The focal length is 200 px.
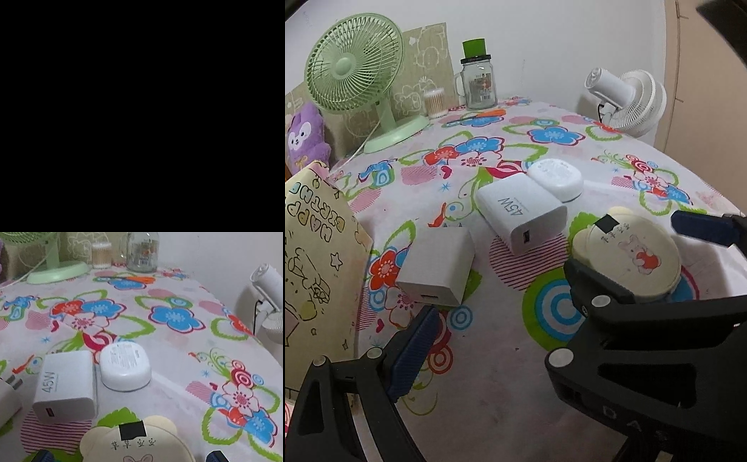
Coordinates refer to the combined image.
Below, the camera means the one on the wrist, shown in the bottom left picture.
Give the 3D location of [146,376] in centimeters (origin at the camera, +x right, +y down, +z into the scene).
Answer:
(0.4, 2.5, 16.9)

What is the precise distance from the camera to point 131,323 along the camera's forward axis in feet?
0.880

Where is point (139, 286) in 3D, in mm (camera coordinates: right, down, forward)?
(-2, -126, 404)

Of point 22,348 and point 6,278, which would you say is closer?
point 22,348

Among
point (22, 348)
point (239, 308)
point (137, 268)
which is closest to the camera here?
point (22, 348)

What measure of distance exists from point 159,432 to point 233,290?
2.425 feet

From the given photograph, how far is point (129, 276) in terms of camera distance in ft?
1.513

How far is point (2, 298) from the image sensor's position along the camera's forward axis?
0.383 m

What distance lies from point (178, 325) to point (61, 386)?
0.185 m

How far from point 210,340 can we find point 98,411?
0.169 m

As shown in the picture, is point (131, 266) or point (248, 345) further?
point (131, 266)

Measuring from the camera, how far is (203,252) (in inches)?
24.47

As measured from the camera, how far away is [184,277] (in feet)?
1.650

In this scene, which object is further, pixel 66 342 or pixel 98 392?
pixel 66 342

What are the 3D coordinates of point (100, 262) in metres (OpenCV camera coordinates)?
(-0.107, -0.243, 0.531)

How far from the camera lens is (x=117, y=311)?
0.297 meters

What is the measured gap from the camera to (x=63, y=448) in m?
0.120

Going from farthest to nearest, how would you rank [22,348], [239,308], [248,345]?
[239,308], [248,345], [22,348]

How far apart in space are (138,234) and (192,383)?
1.373 ft

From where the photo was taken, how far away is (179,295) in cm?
37.6

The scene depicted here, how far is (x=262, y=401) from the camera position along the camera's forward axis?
0.561ft

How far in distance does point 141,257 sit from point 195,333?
0.309m

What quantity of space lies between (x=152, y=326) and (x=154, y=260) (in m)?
0.305
